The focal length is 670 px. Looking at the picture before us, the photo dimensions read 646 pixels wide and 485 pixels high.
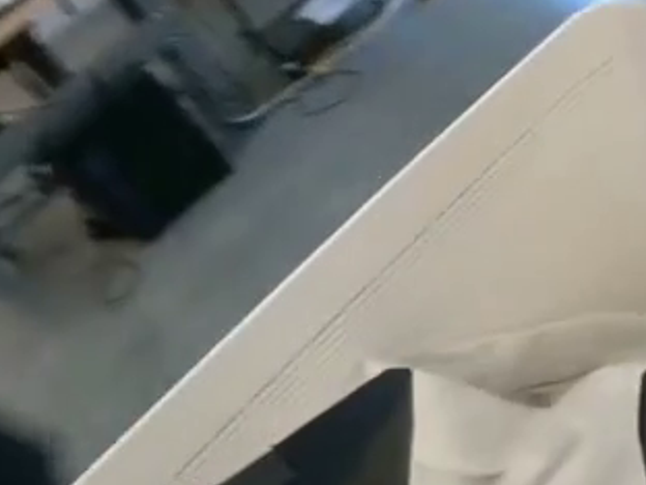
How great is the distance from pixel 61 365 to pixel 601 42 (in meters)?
2.397

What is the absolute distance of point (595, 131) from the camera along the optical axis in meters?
0.297

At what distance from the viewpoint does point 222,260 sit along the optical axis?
2335 millimetres

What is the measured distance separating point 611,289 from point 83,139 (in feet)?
7.966

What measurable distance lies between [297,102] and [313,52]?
349 mm

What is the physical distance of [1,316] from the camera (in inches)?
113.39

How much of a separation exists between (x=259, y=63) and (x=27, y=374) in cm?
164.5

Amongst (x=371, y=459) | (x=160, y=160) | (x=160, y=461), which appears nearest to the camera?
(x=371, y=459)

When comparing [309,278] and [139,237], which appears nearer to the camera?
[309,278]

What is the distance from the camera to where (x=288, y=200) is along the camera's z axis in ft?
7.753

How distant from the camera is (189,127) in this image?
2.661 metres

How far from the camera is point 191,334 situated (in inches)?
84.32

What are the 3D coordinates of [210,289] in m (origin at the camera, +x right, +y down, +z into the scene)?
(-0.350, 0.154, 2.254)

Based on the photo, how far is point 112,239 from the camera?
2863mm

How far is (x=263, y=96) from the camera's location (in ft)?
9.884

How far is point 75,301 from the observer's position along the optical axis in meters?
2.652

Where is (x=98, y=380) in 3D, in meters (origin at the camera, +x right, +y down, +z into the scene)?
(-0.689, 0.437, 2.236)

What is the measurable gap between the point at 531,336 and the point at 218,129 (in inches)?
105.68

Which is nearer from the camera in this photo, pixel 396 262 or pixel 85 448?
pixel 396 262

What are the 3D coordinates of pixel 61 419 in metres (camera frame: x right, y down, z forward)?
(-0.790, 0.549, 2.203)

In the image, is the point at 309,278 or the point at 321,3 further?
the point at 321,3

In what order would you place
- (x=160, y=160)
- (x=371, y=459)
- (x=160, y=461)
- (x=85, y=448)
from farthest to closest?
(x=160, y=160) → (x=85, y=448) → (x=160, y=461) → (x=371, y=459)

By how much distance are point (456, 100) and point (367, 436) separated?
2.250m
